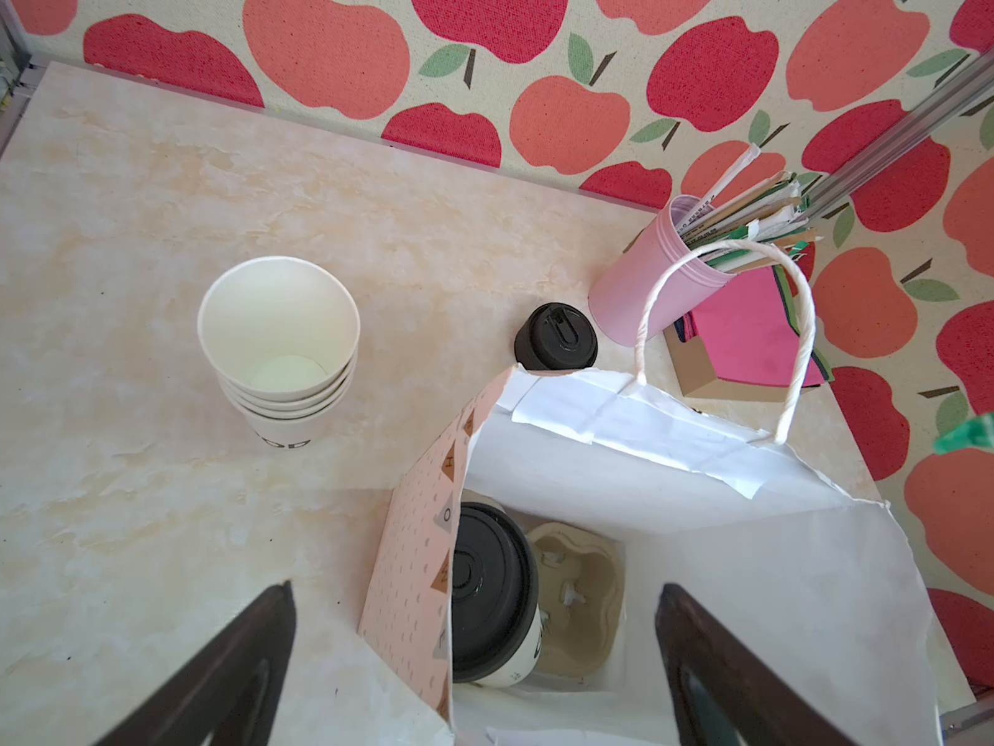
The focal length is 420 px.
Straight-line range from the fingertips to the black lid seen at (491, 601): 13.1 centimeters.
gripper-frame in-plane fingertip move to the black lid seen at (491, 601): Right by 0.8 centimeters; down by 10.7 centimeters.
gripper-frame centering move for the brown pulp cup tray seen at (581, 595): Right by 9.6 centimeters; down by 25.8 centimeters.
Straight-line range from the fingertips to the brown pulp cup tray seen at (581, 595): 33.3 centimeters.
